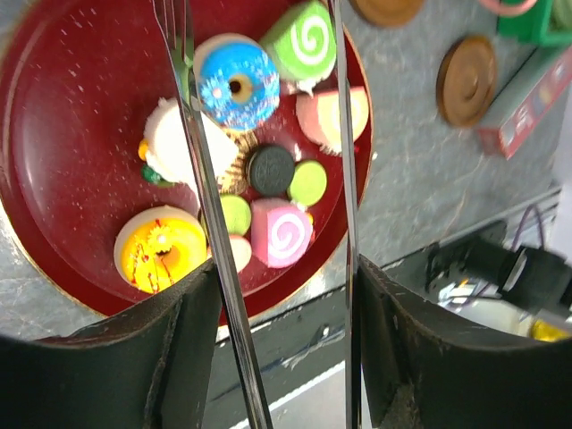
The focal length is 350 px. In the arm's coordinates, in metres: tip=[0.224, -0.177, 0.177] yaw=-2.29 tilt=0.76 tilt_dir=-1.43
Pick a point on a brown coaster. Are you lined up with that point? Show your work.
Brown coaster: pixel (467, 71)
Going straight down, the gripper lands at: (181, 186)
Error right in the image: about 0.359 m
Error up in the image: about 0.100 m
Image right, in the arm's axes = (cos(yaw), sin(yaw)) = (cos(-2.29), sin(-2.29)) = (-0.659, -0.752)
Image up, in the arm's axes = (-sin(yaw), cos(yaw)) = (0.752, -0.659)
Move = error right * image right + error up * image up = 0.359 * (-0.659, -0.752) + 0.100 * (0.752, -0.659) = (-0.161, -0.336) m
Target = tip + move = (0.224, -0.177) + (-0.161, -0.336) = (0.063, -0.513) m
Length of the move = sqrt((-0.161)^2 + (-0.336)^2) = 0.373 m
Lined up (within 0.02 m)? 0.373 >= 0.02, so no
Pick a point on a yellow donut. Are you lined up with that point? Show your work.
Yellow donut: pixel (162, 245)
Going straight down, the gripper lands at: (181, 186)
Error right in the image: about -0.026 m
Error up in the image: about -0.034 m
Image right, in the arm's axes = (cos(yaw), sin(yaw)) = (cos(-2.29), sin(-2.29)) = (-0.659, -0.752)
Image up, in the arm's axes = (-sin(yaw), cos(yaw)) = (0.752, -0.659)
Move = error right * image right + error up * image up = -0.026 * (-0.659, -0.752) + (-0.034) * (0.752, -0.659) = (-0.008, 0.042) m
Target = tip + move = (0.224, -0.177) + (-0.008, 0.042) = (0.216, -0.135) m
Length of the move = sqrt((-0.008)^2 + 0.042^2) = 0.043 m
Lined up (within 0.02 m)? 0.043 >= 0.02, so no
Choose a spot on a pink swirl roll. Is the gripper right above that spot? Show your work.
Pink swirl roll: pixel (281, 232)
Going straight down, the gripper lands at: (181, 186)
Error right in the image: about 0.075 m
Error up in the image: about -0.045 m
Image right, in the arm's axes = (cos(yaw), sin(yaw)) = (cos(-2.29), sin(-2.29)) = (-0.659, -0.752)
Image up, in the arm's axes = (-sin(yaw), cos(yaw)) = (0.752, -0.659)
Move = error right * image right + error up * image up = 0.075 * (-0.659, -0.752) + (-0.045) * (0.752, -0.659) = (-0.083, -0.027) m
Target = tip + move = (0.224, -0.177) + (-0.083, -0.027) = (0.141, -0.204) m
Length of the move = sqrt((-0.083)^2 + (-0.027)^2) = 0.087 m
Lined up (within 0.02 m)? 0.087 >= 0.02, so no
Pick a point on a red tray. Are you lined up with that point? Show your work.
Red tray: pixel (86, 73)
Going straight down, the gripper lands at: (181, 186)
Error right in the image: about -0.054 m
Error up in the image: about 0.083 m
Image right, in the arm's axes = (cos(yaw), sin(yaw)) = (cos(-2.29), sin(-2.29)) = (-0.659, -0.752)
Image up, in the arm's axes = (-sin(yaw), cos(yaw)) = (0.752, -0.659)
Move = error right * image right + error up * image up = -0.054 * (-0.659, -0.752) + 0.083 * (0.752, -0.659) = (0.098, -0.014) m
Target = tip + move = (0.224, -0.177) + (0.098, -0.014) = (0.322, -0.191) m
Length of the move = sqrt(0.098^2 + (-0.014)^2) = 0.099 m
Lined up (within 0.02 m)? 0.099 >= 0.02, so no
